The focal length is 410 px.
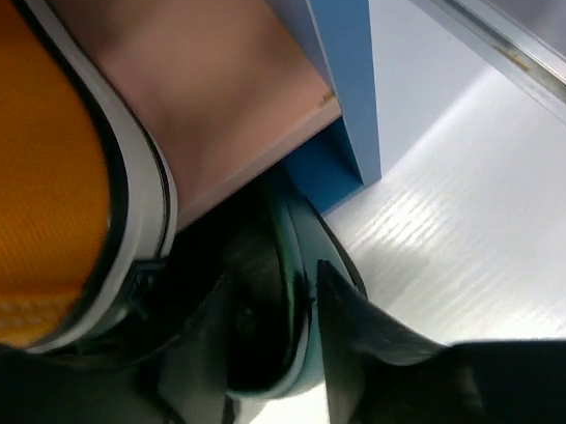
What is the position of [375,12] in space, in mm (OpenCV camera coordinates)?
(58, -125, 257)

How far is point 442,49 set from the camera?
243 millimetres

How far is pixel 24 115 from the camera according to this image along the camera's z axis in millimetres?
76

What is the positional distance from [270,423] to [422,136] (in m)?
0.192

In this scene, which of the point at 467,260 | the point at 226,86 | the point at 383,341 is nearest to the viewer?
the point at 383,341

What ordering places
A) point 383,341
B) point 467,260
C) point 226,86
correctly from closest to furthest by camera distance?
1. point 383,341
2. point 226,86
3. point 467,260

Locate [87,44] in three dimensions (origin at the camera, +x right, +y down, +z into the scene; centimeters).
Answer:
(-5.9, -5.1, 12.5)

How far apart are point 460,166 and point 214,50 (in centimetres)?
16.9

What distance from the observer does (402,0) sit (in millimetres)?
254

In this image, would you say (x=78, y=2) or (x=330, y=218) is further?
(x=330, y=218)

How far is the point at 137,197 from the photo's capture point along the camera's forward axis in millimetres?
91

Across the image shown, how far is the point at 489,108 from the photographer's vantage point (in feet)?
0.761

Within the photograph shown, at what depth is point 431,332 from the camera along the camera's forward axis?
0.225 metres

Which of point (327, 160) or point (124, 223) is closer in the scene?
point (124, 223)

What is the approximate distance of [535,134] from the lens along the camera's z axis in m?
0.224

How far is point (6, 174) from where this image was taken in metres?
0.069

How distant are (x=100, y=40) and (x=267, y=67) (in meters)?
0.054

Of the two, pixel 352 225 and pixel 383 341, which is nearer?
pixel 383 341

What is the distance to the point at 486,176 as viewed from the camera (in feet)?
0.747

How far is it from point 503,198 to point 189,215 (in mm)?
184

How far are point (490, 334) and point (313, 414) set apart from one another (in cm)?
10.9

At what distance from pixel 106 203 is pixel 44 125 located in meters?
0.018

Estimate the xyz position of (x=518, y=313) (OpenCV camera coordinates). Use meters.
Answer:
(0.127, 0.055, 0.215)
